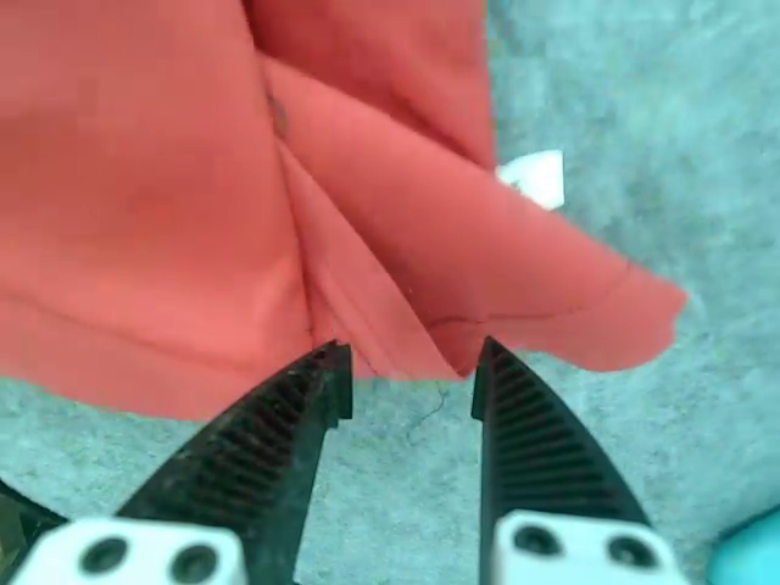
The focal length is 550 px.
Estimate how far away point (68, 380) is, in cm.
19.0
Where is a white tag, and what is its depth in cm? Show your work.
Pixel: (534, 173)
Edges: (503, 182), (564, 179)
Size in the image = sqrt((564 - 503)^2 + (182 - 179)^2) = 61 px
Physical size: about 1.5 cm
Depth = focal length * physical size / size in the image = 550 * 1.5 / 61 = 13.5 cm
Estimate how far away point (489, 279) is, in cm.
15.0
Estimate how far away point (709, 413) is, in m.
0.182
